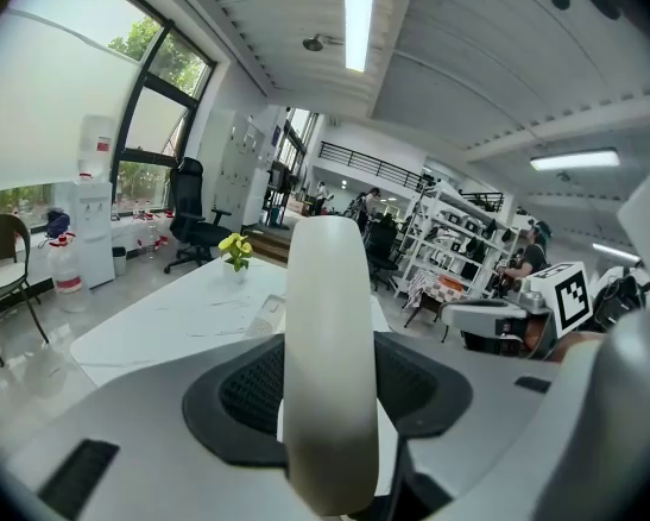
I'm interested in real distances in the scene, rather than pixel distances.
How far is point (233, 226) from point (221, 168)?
1.01 m

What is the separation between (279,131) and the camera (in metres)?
3.69

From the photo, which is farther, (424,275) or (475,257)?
(475,257)

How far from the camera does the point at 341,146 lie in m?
4.49

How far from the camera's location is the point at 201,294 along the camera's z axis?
454 millimetres

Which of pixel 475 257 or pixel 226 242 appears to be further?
pixel 475 257

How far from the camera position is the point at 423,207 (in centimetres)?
294.2

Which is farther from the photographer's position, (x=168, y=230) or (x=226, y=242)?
(x=168, y=230)

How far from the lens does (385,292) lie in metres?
2.97

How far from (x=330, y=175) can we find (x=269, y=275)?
4905mm

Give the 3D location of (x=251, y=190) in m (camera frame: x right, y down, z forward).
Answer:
(-1.268, -1.183, 2.822)

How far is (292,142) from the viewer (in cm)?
481.6

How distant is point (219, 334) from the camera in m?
0.36

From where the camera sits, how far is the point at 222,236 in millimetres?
1736

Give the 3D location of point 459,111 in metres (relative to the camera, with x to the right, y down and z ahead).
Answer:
(1.833, -2.018, 1.621)

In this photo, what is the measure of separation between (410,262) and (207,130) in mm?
3464

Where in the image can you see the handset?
(332, 356)

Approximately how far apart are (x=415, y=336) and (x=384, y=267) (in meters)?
1.23
